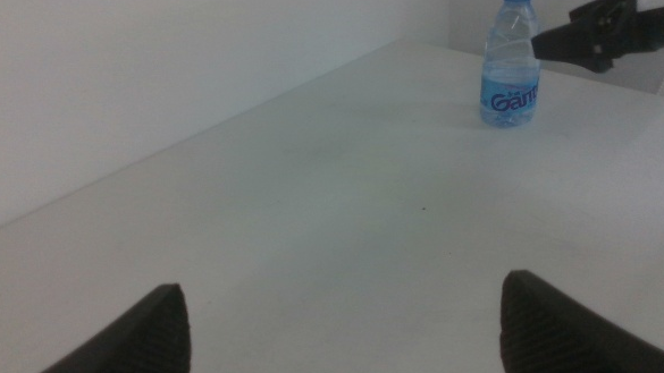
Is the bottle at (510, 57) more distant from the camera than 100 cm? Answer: No
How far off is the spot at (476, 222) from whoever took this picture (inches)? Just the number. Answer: 19.2
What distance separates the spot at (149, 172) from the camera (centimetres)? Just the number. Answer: 64.4
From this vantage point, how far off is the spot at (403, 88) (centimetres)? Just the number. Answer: 75.4
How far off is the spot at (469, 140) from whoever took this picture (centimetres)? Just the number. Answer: 61.1
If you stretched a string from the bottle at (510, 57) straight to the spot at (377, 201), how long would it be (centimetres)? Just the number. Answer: 22.0
